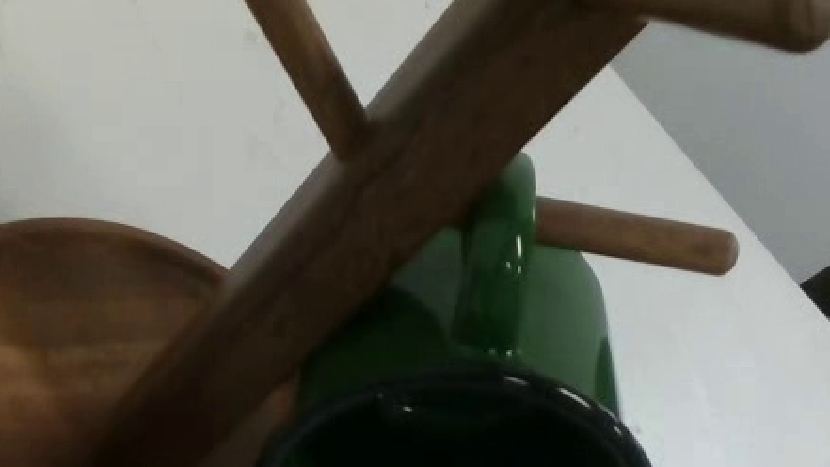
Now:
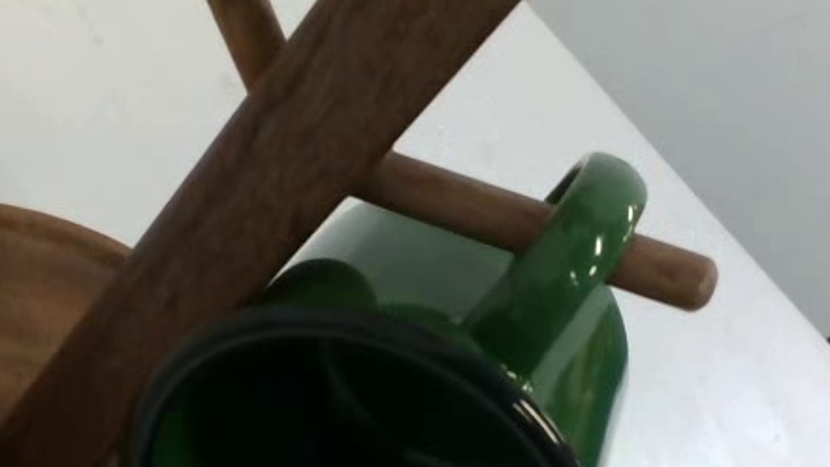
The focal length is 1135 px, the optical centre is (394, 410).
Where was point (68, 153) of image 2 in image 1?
[109, 110]
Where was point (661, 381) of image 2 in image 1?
[644, 321]
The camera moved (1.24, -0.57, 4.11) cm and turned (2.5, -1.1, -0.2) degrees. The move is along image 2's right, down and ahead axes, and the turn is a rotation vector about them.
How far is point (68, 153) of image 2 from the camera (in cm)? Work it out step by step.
Same point in image 1: (109, 110)
Lens distortion: small
With the camera's turn undone = (109, 110) rotated by (-2.5, 1.1, 0.2) degrees = (136, 163)
Disparity in x = 136 − 68 = 68 px
Pixels from centre = 136 − 394 = -258 px
Depth = (focal length × move right − pixels from centre × move ahead) ÷ disparity = (1135 × 1.24 − (-258) × 4.11) ÷ 68 = (1407.4 − (-1060.38)) ÷ 68 = 2467.78 ÷ 68 = 36.3 cm
